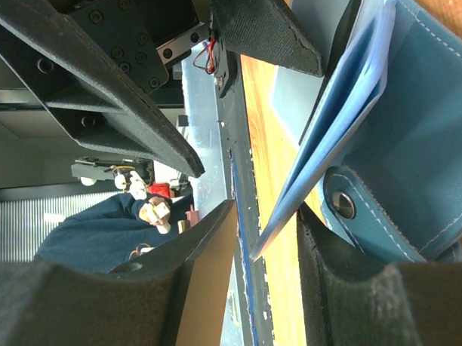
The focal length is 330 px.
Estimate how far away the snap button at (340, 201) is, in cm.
11.0
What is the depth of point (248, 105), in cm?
31.3
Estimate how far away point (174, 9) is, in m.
0.184
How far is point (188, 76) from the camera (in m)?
0.753
